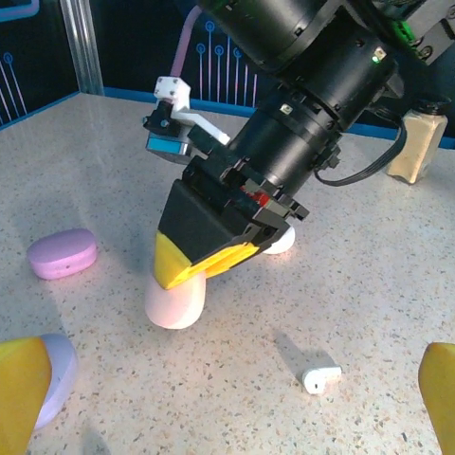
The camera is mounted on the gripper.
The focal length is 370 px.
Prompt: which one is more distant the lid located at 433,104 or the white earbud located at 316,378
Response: the lid

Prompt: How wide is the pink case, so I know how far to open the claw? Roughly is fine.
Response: 2 inches

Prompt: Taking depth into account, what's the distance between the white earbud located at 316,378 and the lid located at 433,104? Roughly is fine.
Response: 14 inches

